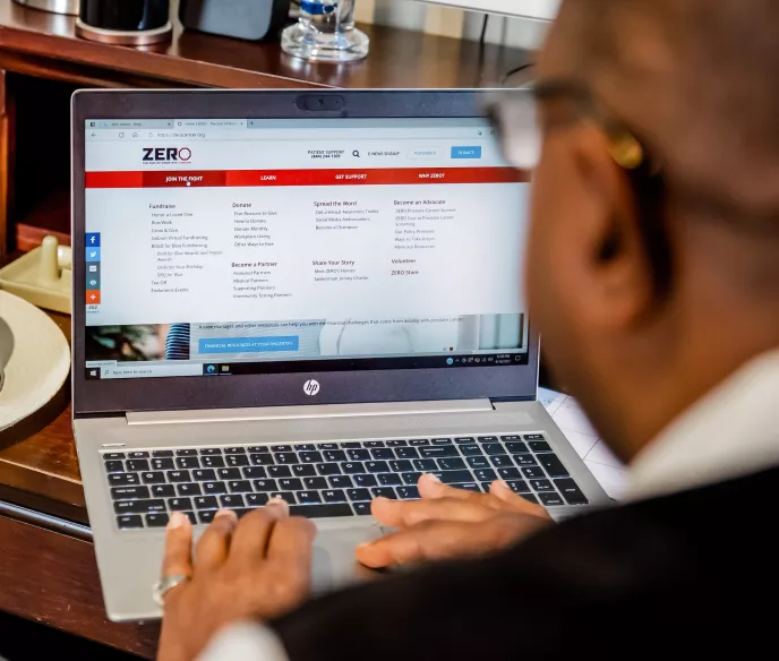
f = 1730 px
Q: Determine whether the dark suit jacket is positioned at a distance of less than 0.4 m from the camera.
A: No.
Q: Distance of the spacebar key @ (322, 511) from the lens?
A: Around 1.27 m.
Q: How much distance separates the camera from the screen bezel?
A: Around 1.36 m.
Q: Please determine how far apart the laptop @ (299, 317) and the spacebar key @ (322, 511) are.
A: Around 0.17 m.
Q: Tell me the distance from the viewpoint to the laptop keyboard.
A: Around 1.30 m.
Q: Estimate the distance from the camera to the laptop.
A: Around 1.35 m.
